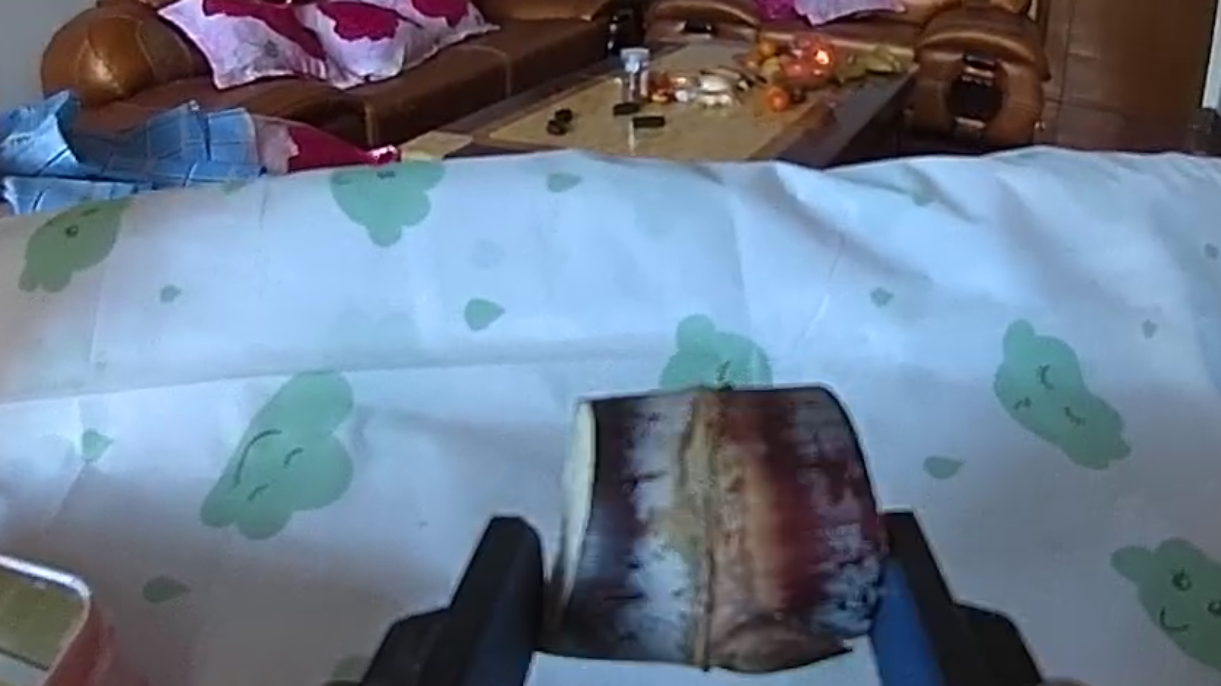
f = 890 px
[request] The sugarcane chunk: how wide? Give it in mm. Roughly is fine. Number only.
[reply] 38
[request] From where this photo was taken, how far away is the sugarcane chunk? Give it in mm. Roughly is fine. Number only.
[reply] 101
